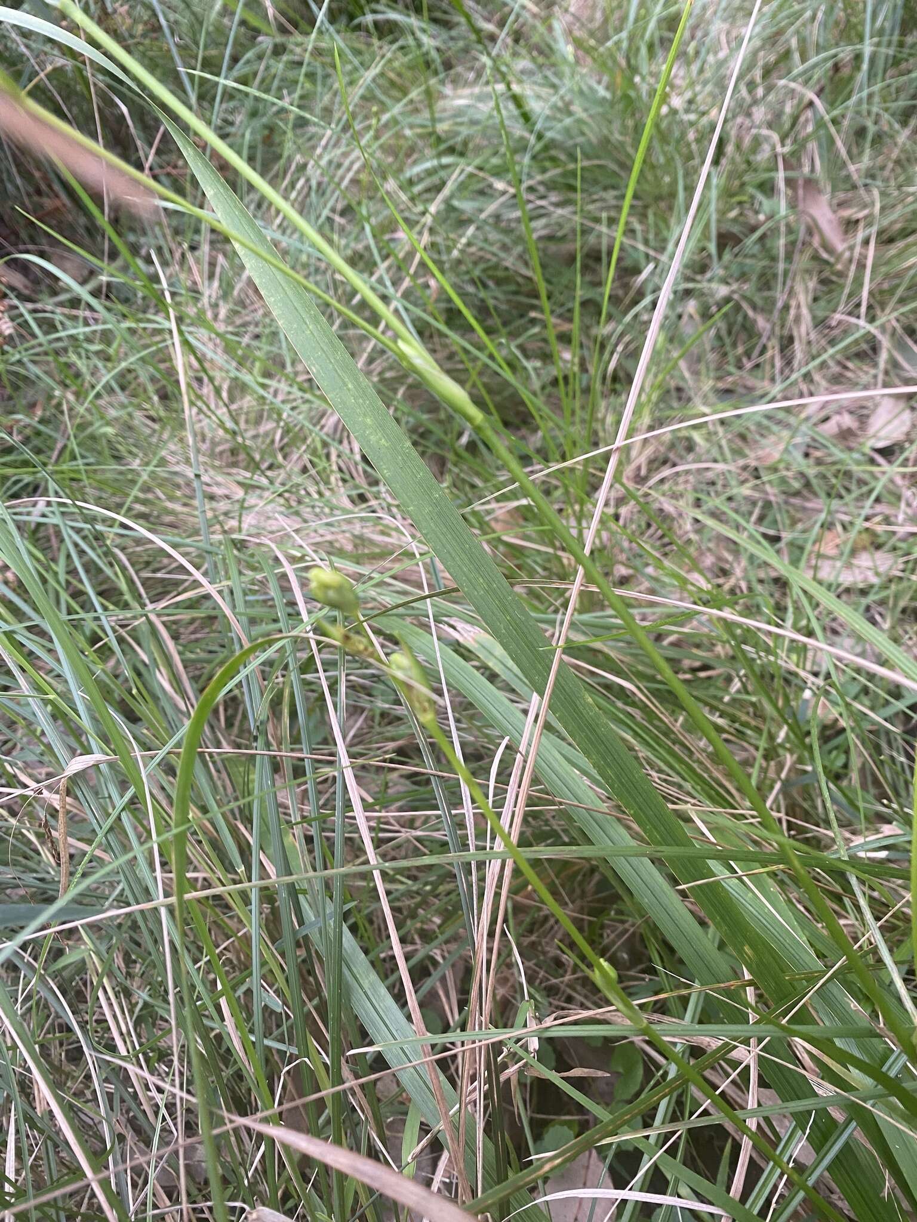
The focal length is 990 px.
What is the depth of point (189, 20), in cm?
78.4
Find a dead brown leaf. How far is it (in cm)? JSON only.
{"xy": [851, 568], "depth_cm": 55.4}
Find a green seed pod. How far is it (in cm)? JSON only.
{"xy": [414, 685], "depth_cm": 21.5}
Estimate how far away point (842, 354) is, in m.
0.64
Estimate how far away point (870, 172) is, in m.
0.69
